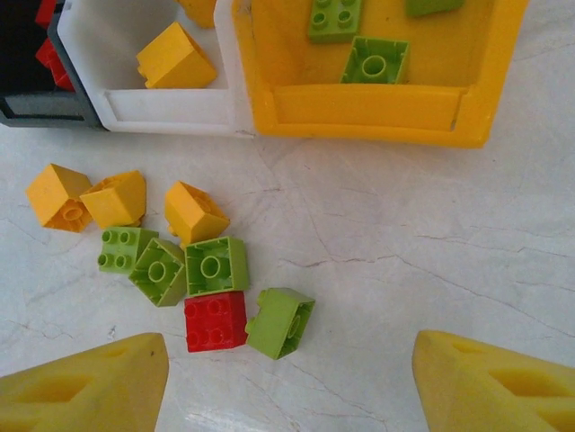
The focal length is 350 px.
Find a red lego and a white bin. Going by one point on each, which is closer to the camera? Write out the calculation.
Red lego: pixel (216, 319), depth ~ 20.6 cm
White bin: pixel (102, 33), depth ~ 22.6 cm
Depths: 20.6 < 22.6
Closer to the camera: red lego
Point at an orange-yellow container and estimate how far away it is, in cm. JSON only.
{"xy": [444, 105], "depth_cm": 16.1}
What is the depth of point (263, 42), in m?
0.18
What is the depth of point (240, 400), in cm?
21.1
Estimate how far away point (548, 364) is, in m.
0.07
